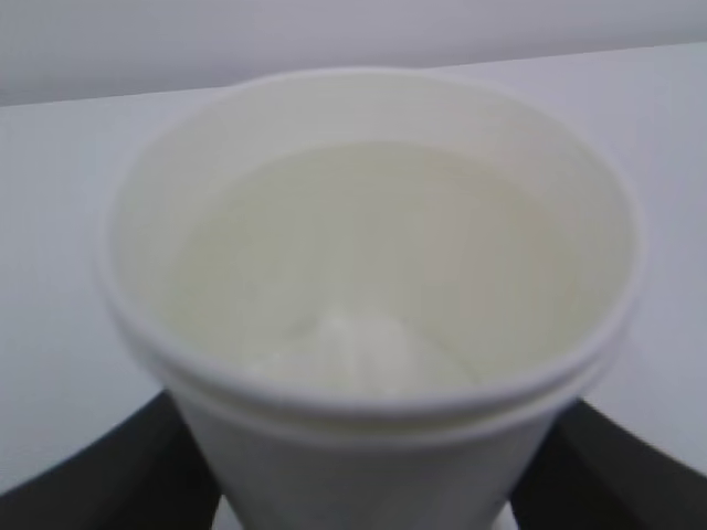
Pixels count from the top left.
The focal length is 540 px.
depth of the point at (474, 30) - 0.331 m
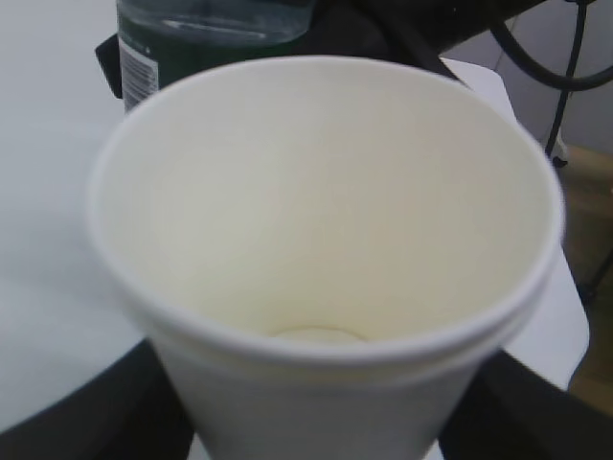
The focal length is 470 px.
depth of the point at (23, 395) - 0.167 m
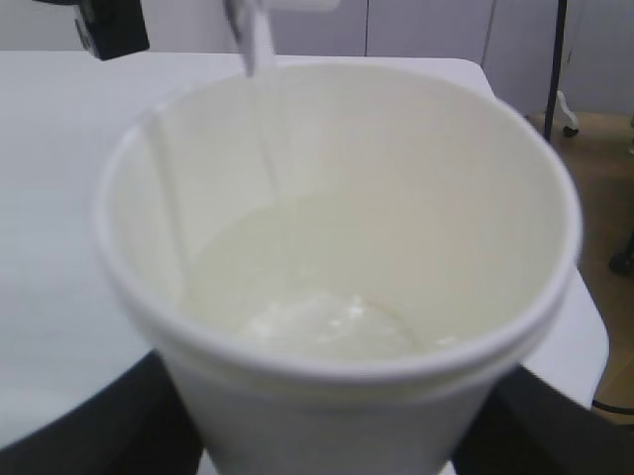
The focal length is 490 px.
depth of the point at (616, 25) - 1.468 m
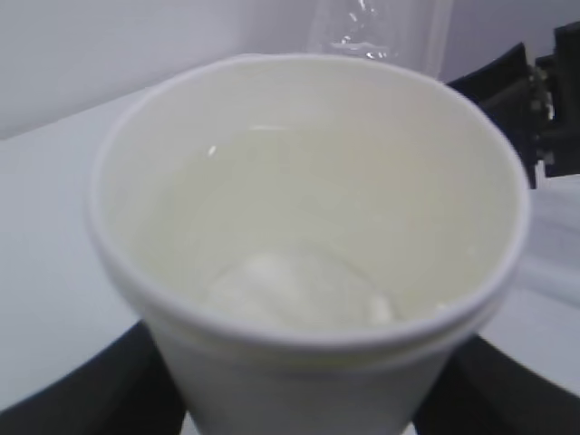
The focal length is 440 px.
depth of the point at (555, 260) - 0.274 m
